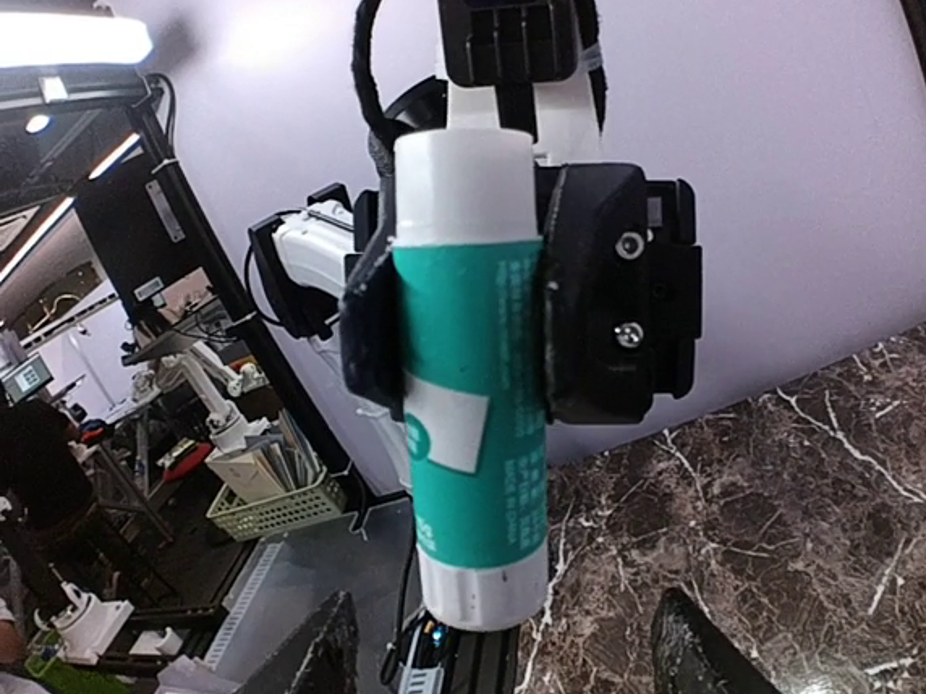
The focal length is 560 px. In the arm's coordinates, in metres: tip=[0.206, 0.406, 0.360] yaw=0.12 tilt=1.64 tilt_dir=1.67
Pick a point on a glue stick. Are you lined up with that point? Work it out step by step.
Glue stick: at (473, 368)
Going straight down, the gripper lands at: (504, 617)
Error right in the picture ≈ 0.015 m (measured parallel to the ground, though from here the point appears left of the landing spot)
Error up in the picture ≈ 0.002 m
Picture right, in the arm's axes = (cos(yaw), sin(yaw)) = (cos(0.12), sin(0.12)) = (0.993, 0.120)
Picture up, in the arm's axes = (-sin(yaw), cos(yaw)) = (-0.120, 0.993)
Move = error right × picture right + error up × picture up = 0.015 × (0.993, 0.120) + 0.002 × (-0.120, 0.993) = (0.015, 0.004) m
New position = tip + move = (0.206, 0.406) + (0.015, 0.004) = (0.221, 0.410) m
Length of the move = √(0.015² + 0.004²) = 0.016 m
Lined up (within 0.02 m)? 0.016 < 0.02, so yes
